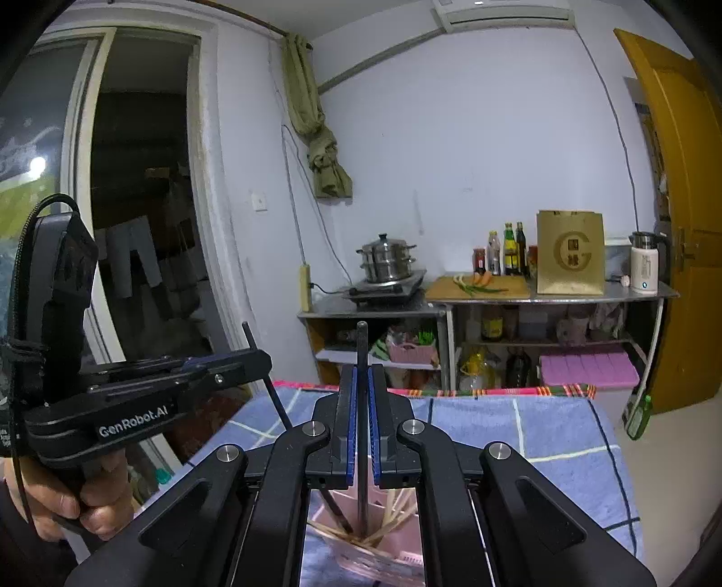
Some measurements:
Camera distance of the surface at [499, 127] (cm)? 110.1
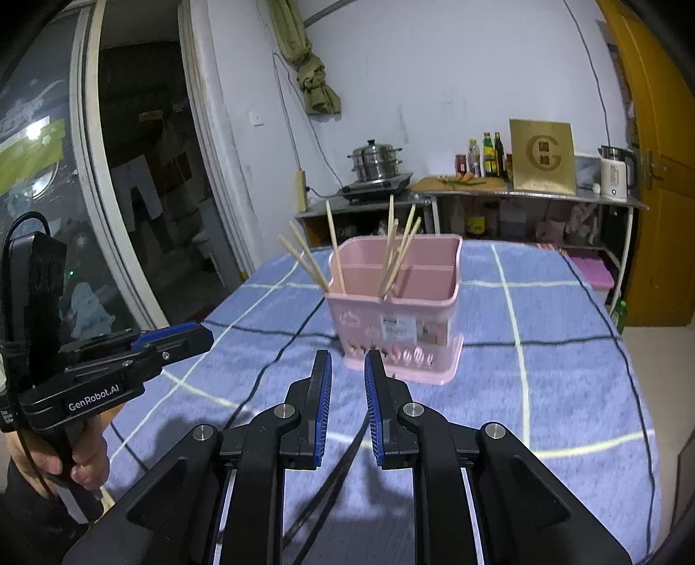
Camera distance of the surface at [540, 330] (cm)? 29.1
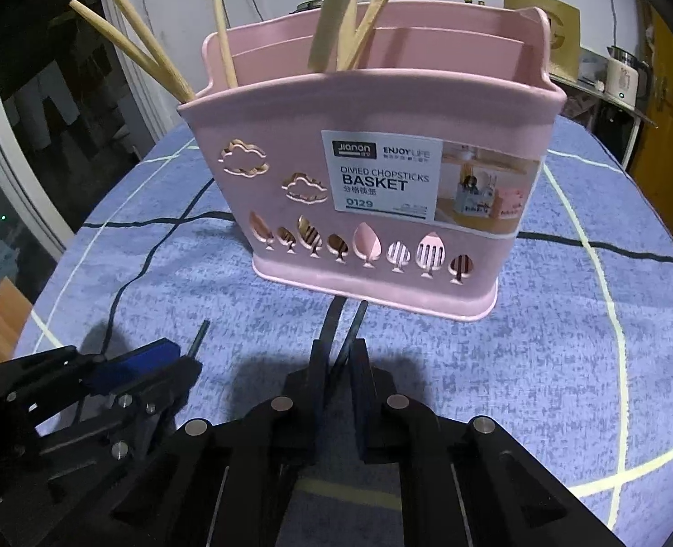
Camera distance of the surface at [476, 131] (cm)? 6.3
